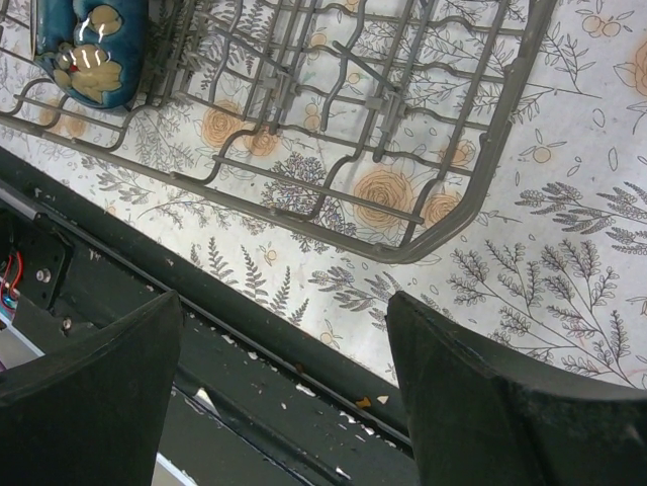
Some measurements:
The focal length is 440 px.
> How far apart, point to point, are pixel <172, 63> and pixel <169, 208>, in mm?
About 124 mm apart.
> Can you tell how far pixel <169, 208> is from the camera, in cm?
It's 36.7 cm away.
